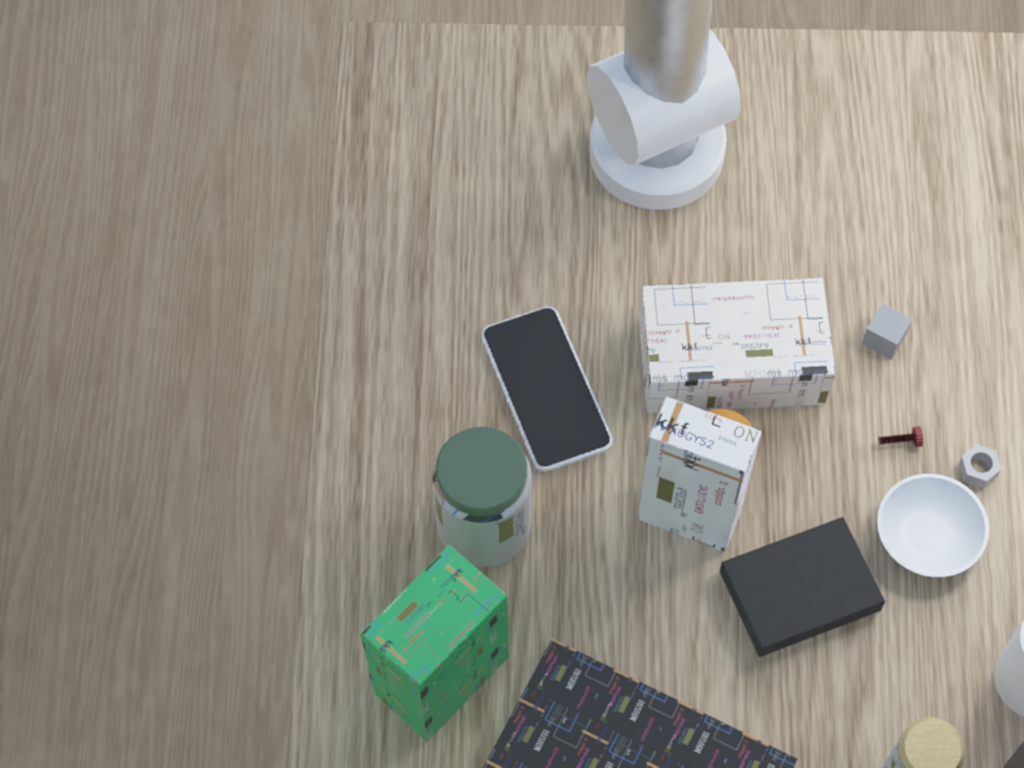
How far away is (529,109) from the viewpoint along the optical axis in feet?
6.719

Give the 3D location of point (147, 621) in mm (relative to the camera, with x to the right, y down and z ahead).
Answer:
(-456, 297, 2551)

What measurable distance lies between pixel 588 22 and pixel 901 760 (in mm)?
1572

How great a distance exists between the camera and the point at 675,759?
1.735 meters

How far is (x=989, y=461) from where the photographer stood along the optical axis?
1.867 m

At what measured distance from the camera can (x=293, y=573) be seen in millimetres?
2578

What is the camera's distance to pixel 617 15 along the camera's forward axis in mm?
2952

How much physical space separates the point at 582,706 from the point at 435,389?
13.42 inches

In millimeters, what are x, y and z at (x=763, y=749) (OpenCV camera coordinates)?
(215, 312, 1739)

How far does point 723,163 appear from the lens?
6.623 ft

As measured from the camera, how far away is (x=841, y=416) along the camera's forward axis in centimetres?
189.7

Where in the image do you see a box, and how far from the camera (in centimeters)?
(801, 586), 179.6 centimeters

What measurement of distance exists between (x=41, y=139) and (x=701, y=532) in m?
1.417

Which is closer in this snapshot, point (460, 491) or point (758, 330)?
point (460, 491)

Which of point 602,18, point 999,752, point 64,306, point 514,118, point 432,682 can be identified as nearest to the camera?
point 432,682

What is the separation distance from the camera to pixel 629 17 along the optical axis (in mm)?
1805

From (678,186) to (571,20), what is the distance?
1.040 m

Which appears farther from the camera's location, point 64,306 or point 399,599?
point 64,306
